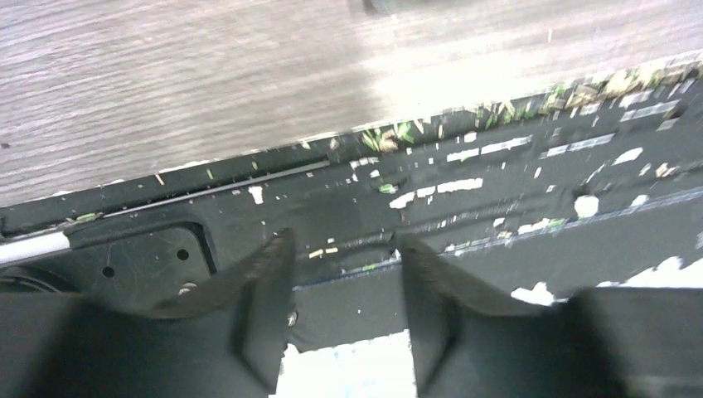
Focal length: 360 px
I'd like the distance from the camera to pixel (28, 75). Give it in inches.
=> ~6.6 inches
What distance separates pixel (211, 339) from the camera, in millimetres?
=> ~65 millimetres
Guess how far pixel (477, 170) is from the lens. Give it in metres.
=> ~0.188 metres
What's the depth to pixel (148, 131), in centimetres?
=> ~17.6 centimetres
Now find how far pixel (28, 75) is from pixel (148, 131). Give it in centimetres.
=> ~5.9 centimetres
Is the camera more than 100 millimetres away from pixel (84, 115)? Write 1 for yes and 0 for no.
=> 1
